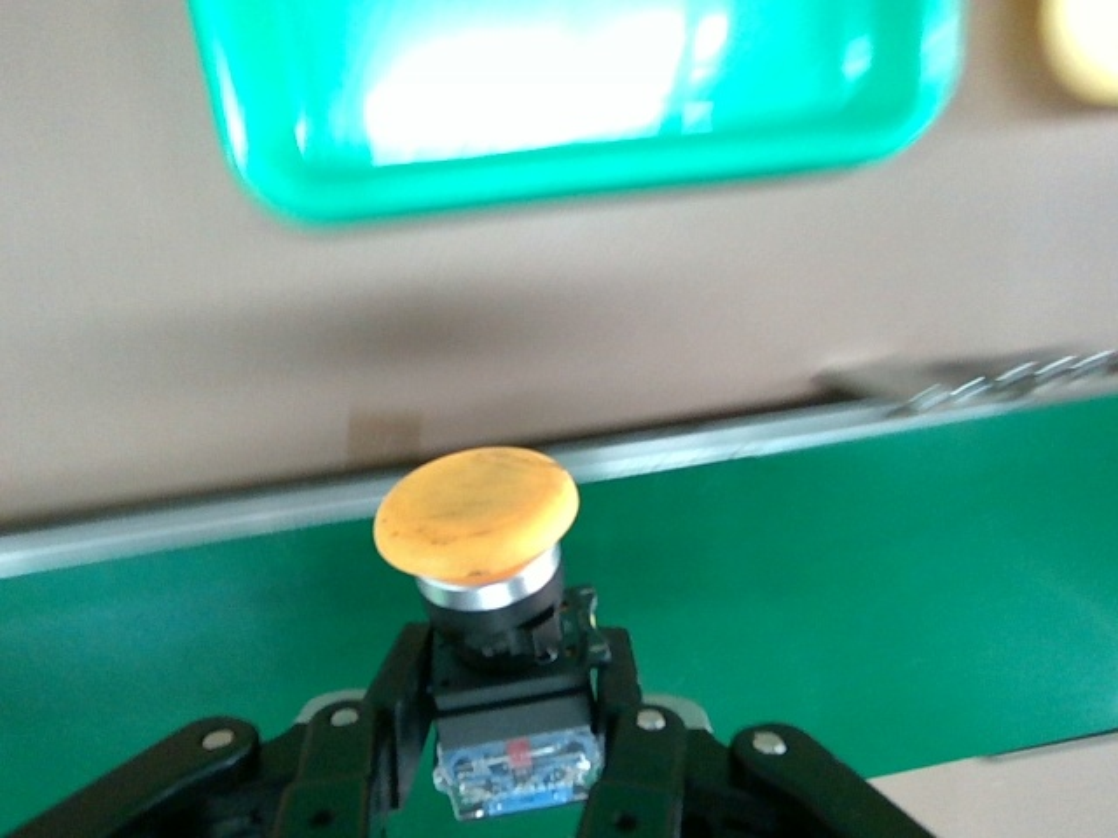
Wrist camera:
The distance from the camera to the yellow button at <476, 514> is 13.0 centimetres.
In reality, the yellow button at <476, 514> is 3.9 centimetres wide.
